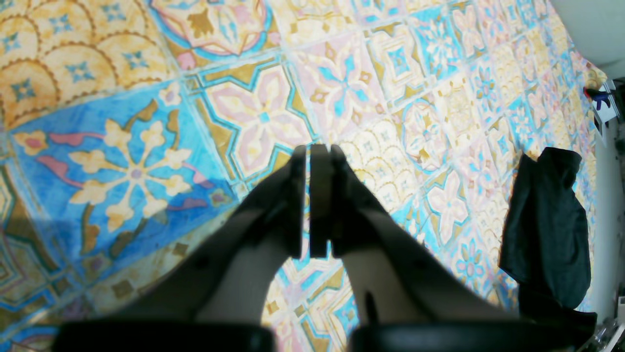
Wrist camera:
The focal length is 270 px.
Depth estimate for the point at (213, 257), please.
Close to 6.4 centimeters.

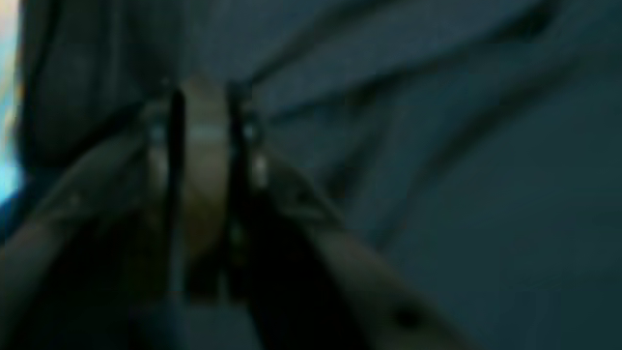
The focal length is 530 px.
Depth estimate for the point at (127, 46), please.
Close to 17.2 centimeters.

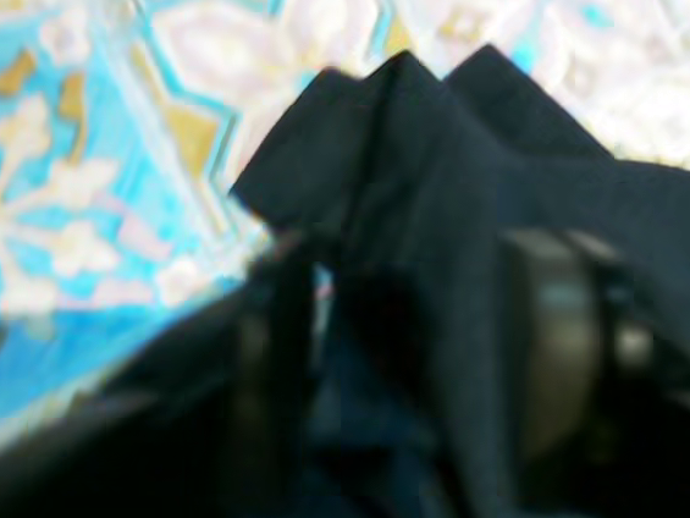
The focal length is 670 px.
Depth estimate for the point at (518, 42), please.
Close to 21.5 centimeters.

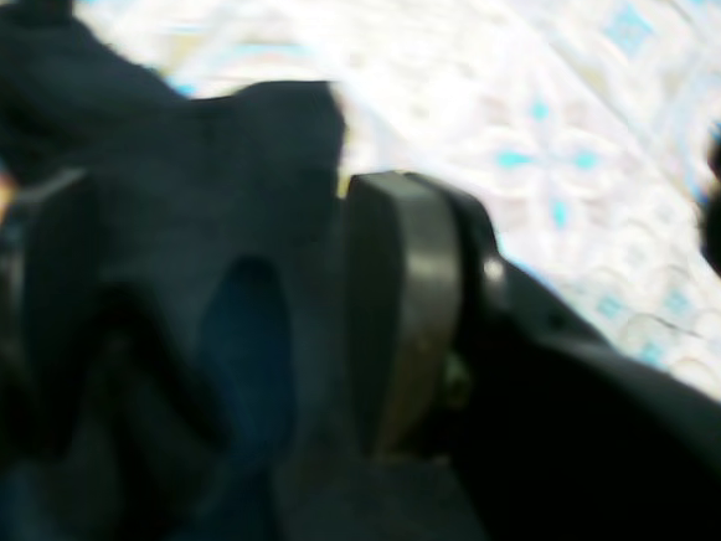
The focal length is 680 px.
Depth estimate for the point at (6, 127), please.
Close to 19.0 centimeters.

